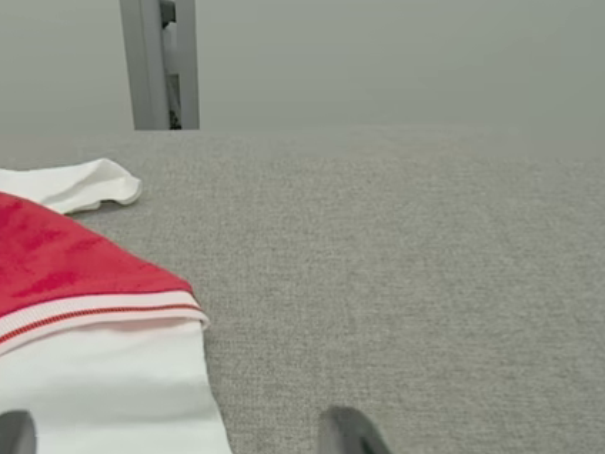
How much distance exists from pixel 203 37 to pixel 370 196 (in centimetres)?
41.2

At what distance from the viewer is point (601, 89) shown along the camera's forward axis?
0.74 m

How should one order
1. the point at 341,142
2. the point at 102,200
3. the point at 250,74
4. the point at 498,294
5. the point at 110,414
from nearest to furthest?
the point at 110,414, the point at 498,294, the point at 102,200, the point at 341,142, the point at 250,74

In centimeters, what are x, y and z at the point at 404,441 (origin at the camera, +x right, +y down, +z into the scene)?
(2.8, 5.9, 19.5)

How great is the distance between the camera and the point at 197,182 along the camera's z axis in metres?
0.34

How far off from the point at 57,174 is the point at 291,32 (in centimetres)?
41.7

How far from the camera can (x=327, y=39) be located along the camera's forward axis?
2.291 ft

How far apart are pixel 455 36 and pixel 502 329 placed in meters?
0.51

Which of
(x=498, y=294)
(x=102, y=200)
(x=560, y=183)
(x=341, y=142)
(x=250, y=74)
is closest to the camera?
(x=498, y=294)

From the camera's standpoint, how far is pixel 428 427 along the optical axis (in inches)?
7.94

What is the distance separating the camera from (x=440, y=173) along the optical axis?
1.185 feet

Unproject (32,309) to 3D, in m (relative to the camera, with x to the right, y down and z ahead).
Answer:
(-0.081, 0.023, 0.203)

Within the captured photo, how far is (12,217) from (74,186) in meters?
0.08

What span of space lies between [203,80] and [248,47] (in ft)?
0.17

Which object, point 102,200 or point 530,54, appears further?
point 530,54

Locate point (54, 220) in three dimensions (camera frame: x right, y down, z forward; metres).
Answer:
(-0.084, -0.004, 0.236)

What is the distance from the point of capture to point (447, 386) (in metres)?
0.22

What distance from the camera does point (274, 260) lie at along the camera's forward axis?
10.81 inches

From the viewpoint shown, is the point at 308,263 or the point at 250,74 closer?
the point at 308,263

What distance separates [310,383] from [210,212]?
0.12 meters

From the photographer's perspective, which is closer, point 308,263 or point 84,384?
point 84,384

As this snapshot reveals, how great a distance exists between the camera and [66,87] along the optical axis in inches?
27.10

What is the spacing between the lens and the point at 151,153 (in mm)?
374
